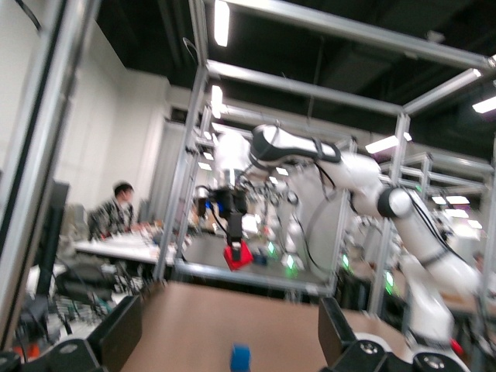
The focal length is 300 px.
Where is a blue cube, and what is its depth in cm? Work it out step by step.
Pixel: (241, 358)
Endpoints: (230, 358), (250, 358)
Apparent size = 250 - 230 = 20 px
Physical size: about 5.6 cm
Depth = focal length * physical size / apparent size = 300 * 5.6 / 20 = 84.0 cm
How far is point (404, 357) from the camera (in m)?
1.053
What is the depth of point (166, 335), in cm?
93.7
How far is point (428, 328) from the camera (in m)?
0.934
